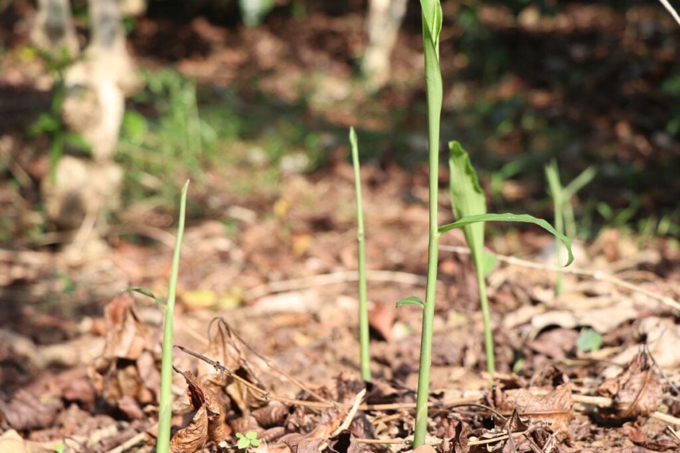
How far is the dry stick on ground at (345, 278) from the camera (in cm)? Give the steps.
Opposite edges: (246, 291), (424, 276)
Physical span ≈ 25.1 cm
Span in the image = sqrt((424 - 246)^2 + (291 - 276)^2) = 179 px
Focal length ≈ 2300 px
Distance = focal length * physical span / span in the image = 2300 * 25.1 / 179 = 322.5 cm
